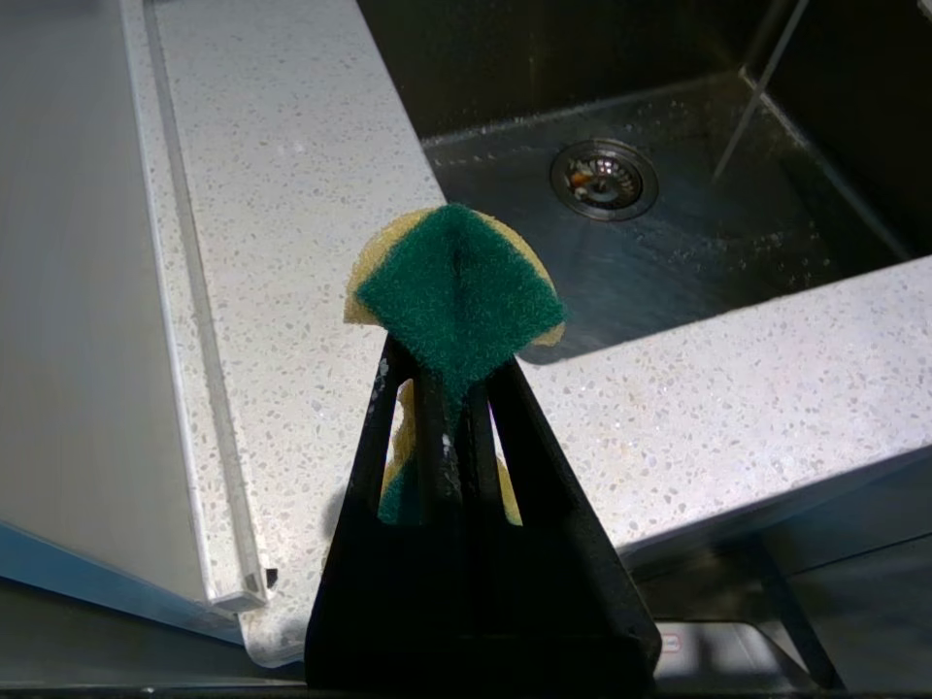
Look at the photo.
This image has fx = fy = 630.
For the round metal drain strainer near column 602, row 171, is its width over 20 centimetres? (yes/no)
no
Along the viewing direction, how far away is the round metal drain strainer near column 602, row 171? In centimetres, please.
71.0 centimetres
